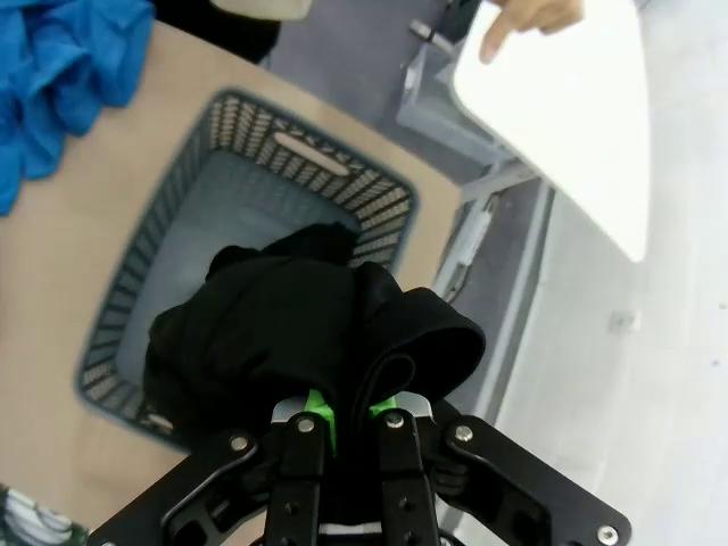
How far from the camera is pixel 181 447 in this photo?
286 mm

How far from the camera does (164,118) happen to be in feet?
1.365

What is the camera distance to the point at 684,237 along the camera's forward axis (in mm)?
1150

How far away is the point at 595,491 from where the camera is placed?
1.061m

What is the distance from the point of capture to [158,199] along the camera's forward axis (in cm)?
30.9

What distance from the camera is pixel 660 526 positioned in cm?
80.6

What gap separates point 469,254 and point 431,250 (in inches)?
45.43

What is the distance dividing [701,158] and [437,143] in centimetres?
111.3

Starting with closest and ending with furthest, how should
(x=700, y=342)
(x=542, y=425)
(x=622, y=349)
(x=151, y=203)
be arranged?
(x=151, y=203), (x=700, y=342), (x=622, y=349), (x=542, y=425)

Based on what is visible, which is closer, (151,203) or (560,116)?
(151,203)

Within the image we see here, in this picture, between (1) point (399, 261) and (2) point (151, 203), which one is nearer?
(2) point (151, 203)

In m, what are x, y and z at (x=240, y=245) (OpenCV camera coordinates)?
(-0.136, -0.042, 0.442)

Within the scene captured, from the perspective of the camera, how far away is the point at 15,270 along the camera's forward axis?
1.095ft

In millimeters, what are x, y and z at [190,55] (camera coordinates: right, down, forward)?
(-217, -285, 431)

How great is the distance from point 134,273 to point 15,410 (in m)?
0.226

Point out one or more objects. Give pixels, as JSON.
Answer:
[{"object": "black garment", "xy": [297, 330]}]

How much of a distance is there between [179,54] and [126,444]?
46.1 centimetres

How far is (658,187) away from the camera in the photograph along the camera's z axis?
1326 millimetres
